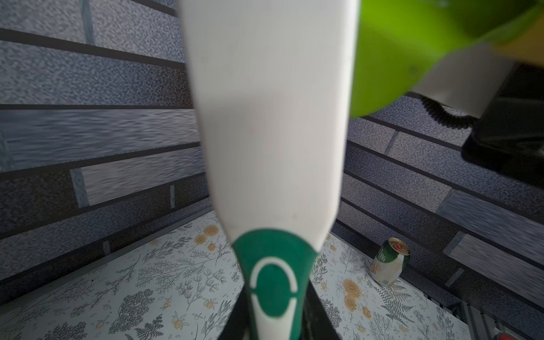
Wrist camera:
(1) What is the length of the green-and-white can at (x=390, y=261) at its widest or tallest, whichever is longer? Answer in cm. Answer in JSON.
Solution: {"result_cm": 12.5}
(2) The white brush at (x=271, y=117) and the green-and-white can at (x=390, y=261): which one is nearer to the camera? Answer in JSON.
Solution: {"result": "white brush"}
